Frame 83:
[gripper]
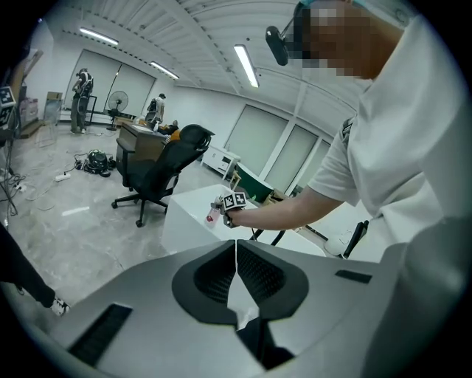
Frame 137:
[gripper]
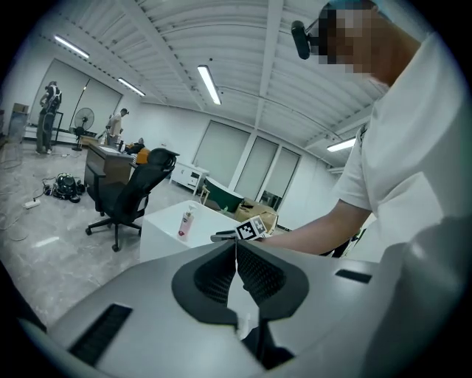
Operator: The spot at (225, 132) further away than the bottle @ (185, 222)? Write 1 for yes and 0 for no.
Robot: 1
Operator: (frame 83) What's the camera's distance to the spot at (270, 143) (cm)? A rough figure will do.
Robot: The camera is 318 centimetres from the spot at (270, 143).
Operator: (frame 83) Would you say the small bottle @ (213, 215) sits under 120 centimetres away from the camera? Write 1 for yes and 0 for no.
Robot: 1
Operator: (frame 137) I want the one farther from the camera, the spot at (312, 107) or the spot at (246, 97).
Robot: The spot at (246, 97), I'd say.
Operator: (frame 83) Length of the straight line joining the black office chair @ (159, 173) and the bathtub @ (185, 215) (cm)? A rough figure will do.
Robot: 41 centimetres or so.
